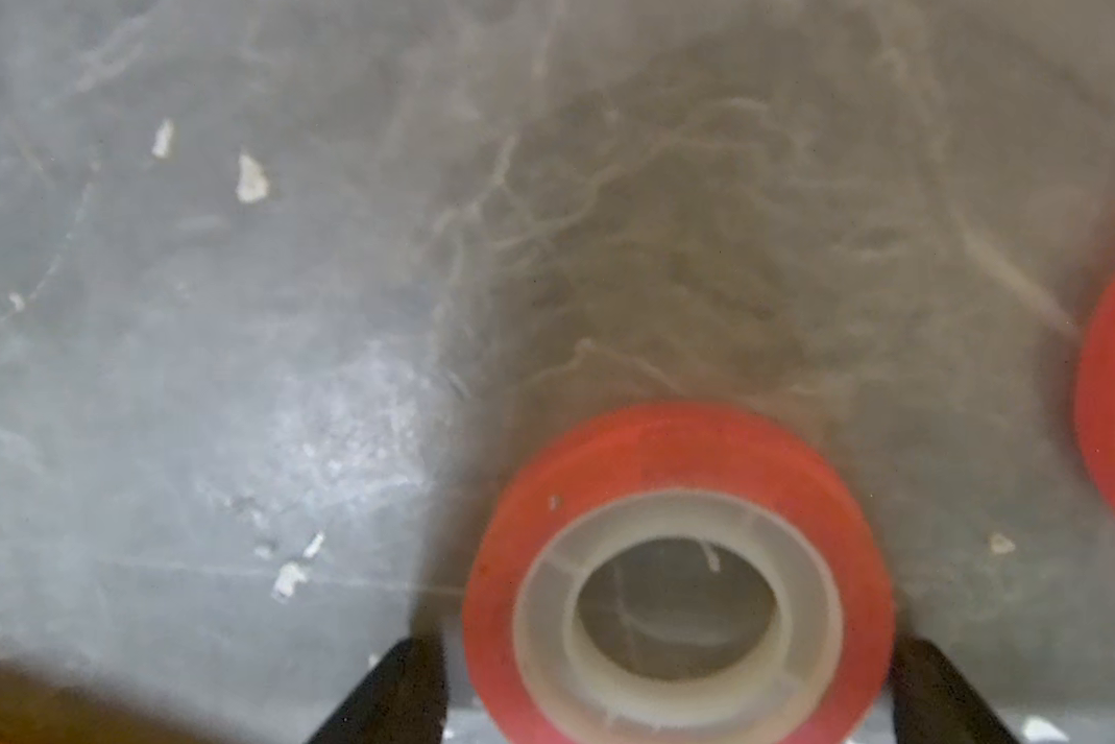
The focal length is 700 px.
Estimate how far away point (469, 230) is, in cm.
7.8
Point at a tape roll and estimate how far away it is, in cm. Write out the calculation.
Pixel: (669, 470)
Endpoints: (500, 727), (849, 494)
Apparent size = √((849 − 500)² + (727 − 494)²) = 420 px
Real size ≈ 5.2 cm
Depth = focal length × real size ÷ apparent size = 700 × 5.2 ÷ 420 = 8.7 cm
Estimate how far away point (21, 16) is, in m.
0.072
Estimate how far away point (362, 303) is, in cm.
8.1
